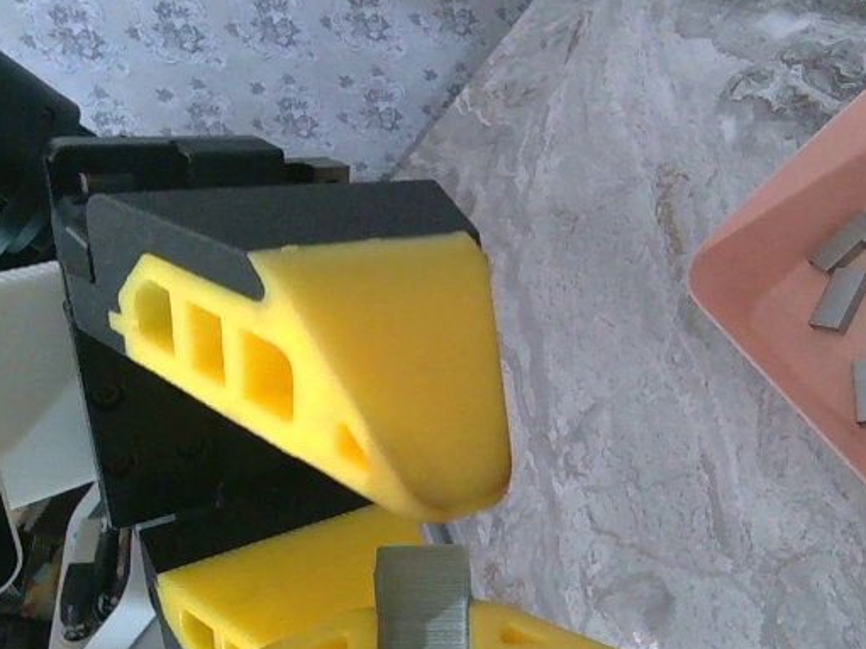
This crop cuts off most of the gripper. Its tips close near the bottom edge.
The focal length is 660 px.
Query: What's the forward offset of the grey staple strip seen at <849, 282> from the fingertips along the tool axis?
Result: 18.1 centimeters
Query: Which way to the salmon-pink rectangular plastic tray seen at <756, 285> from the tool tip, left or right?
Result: right
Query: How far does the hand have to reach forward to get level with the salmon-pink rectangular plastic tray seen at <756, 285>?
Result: 21.0 centimeters
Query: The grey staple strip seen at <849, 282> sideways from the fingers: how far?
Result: 17.0 centimeters right
